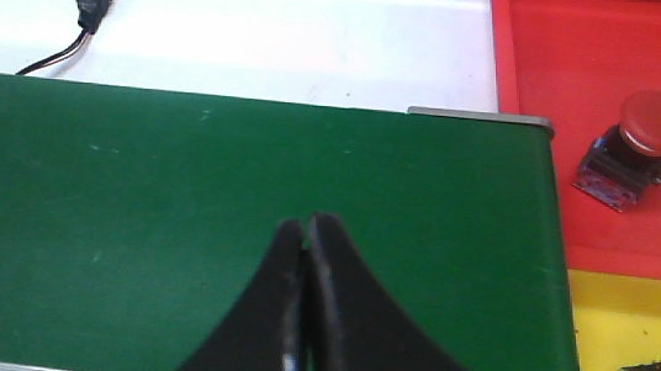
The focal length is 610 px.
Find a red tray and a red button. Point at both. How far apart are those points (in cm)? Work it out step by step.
Red tray: pixel (597, 27), depth ≈ 46.2 cm
Red button: pixel (657, 123), depth ≈ 32.3 cm
Gap across the image ≈ 7.6 cm
Depth gap = 46.2 - 32.3 = 13.9 cm
Total distance = sqrt(gap across the image^2 + depth gap^2) = sqrt(7.6^2 + 13.9^2) = 15.8 cm
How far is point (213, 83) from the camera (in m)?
0.43
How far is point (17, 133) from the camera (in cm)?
32.5
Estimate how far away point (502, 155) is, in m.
0.32
